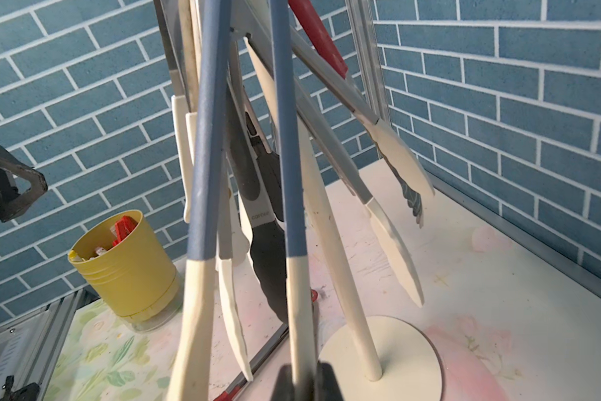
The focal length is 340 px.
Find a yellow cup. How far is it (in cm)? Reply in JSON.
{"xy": [132, 273], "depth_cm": 50.7}
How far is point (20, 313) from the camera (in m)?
0.70
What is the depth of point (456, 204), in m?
0.56
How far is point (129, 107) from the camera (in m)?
0.62
